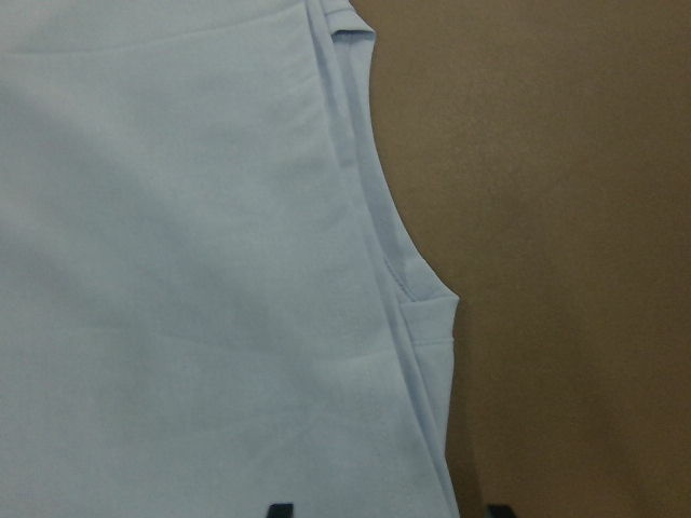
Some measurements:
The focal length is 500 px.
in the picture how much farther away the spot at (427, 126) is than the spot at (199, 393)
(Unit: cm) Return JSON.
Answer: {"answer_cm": 4.4}
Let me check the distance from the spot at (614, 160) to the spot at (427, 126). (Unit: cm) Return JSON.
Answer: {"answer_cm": 9.2}
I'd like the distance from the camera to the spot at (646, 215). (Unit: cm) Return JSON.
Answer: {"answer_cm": 22.9}
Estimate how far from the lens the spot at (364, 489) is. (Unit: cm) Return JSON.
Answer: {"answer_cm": 19.5}
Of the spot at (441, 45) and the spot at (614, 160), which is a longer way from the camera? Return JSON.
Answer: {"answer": "spot at (441, 45)"}
